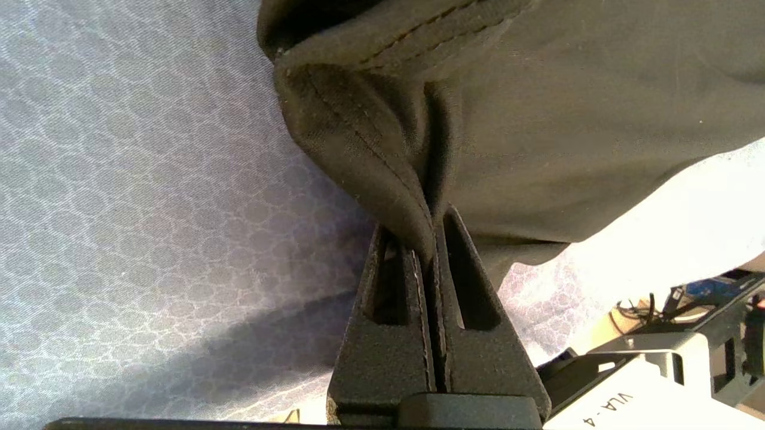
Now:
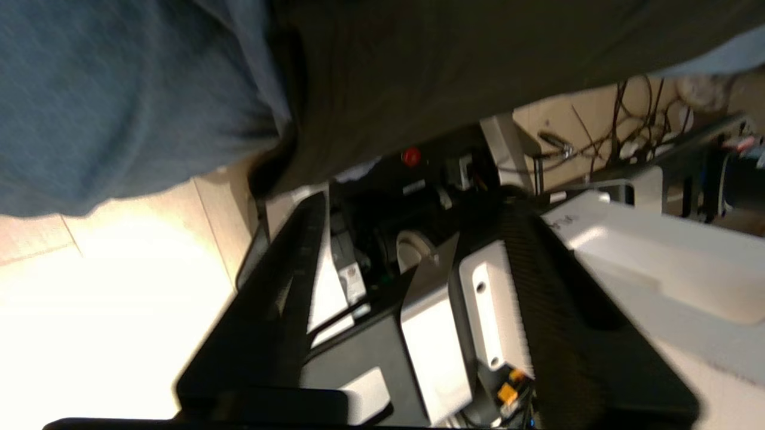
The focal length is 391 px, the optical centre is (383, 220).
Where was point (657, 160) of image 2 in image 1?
[698, 326]
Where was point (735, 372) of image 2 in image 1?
out of view
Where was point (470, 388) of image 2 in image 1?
out of view
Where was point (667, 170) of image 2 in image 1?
[710, 336]
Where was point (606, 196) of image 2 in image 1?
[656, 369]
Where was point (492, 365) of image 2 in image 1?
out of view
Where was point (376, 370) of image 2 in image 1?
out of view
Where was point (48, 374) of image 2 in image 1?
out of view
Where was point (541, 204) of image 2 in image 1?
[588, 372]
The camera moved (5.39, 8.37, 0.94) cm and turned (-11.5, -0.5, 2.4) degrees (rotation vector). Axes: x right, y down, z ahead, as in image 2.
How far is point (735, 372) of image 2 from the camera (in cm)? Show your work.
In image 1: out of view, so can't triangulate
Estimated depth ≈ 20.3 cm
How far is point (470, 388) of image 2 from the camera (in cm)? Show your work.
In image 1: out of view, so can't triangulate
Estimated depth ≈ 39.1 cm
